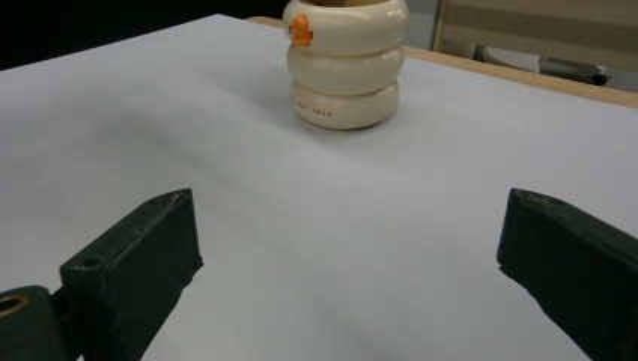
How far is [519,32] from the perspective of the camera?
3.985 feet

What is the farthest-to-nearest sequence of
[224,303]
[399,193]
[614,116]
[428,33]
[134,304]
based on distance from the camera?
1. [428,33]
2. [614,116]
3. [399,193]
4. [224,303]
5. [134,304]

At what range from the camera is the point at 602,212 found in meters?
0.208

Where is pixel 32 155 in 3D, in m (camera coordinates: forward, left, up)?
(0.279, 0.246, 0.021)

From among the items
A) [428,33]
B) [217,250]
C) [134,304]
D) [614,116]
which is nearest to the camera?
[134,304]

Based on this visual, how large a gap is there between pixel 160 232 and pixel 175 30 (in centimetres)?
59.3

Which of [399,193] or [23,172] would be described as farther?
[23,172]

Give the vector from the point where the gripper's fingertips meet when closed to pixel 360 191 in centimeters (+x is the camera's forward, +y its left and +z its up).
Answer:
(11.8, -2.1, -0.2)

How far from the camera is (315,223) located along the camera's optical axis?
0.210 meters

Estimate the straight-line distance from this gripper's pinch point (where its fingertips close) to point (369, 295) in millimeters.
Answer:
80

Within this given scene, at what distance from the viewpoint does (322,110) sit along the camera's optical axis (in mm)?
276

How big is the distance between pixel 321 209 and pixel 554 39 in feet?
4.485

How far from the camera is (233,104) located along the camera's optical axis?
1.116 ft

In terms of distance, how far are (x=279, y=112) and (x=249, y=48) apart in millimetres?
203

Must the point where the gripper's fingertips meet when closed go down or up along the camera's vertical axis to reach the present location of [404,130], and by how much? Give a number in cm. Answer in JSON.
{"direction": "up", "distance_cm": 5.1}

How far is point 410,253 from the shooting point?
18.9 cm

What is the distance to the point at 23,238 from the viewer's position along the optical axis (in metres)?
0.208

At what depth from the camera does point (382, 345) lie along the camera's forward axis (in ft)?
0.493

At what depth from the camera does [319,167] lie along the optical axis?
25.3cm

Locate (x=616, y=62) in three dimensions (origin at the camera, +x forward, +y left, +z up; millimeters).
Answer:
(1090, -998, 395)

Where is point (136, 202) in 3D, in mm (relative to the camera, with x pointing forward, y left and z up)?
(230, 128, -16)

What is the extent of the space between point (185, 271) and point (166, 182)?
0.184 metres

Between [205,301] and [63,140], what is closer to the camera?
[205,301]

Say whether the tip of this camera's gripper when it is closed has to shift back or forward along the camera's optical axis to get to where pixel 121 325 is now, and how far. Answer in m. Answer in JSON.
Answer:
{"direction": "back", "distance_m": 0.053}

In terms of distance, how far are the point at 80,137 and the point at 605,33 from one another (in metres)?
1.460

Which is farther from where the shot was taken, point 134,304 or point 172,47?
point 172,47

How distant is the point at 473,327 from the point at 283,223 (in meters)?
0.119
